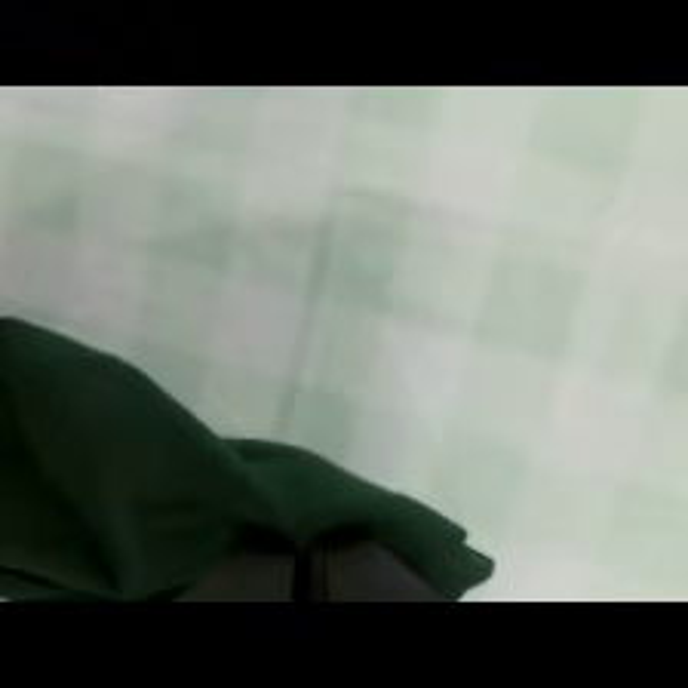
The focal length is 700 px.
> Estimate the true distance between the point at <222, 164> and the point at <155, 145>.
Roughly 34 mm in a straight line.
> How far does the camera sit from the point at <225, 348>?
Around 337 mm.
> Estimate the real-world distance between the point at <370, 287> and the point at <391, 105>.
Straight line: 77 mm.
